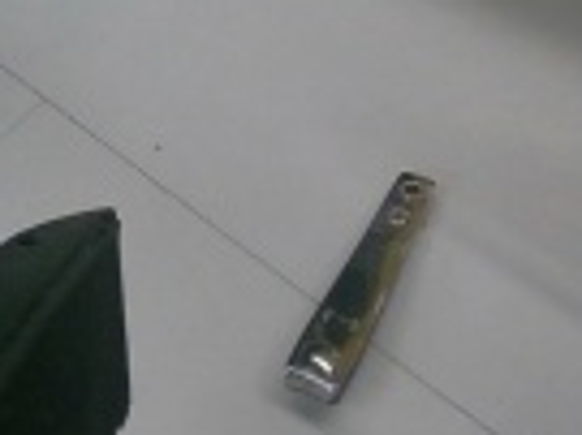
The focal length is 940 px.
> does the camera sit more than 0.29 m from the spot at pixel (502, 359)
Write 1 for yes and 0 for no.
0
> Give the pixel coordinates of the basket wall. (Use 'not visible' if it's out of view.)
not visible
